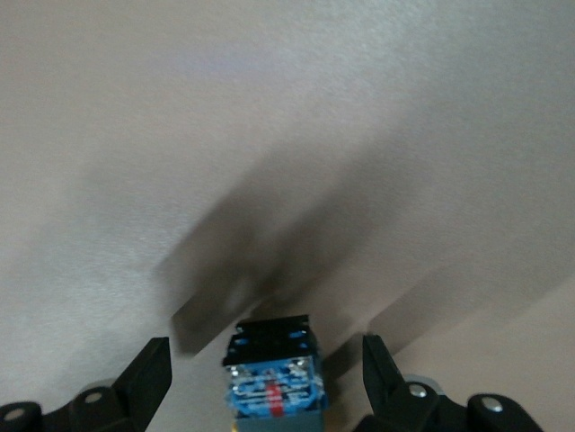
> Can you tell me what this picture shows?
A small blue and black object with a red mark sits near two black gripper fingers, above a plain pale grey surface with soft shadows.
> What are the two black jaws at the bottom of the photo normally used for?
They are used to grip and hold objects.
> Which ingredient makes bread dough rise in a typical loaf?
Yeast
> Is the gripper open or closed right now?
It is open.
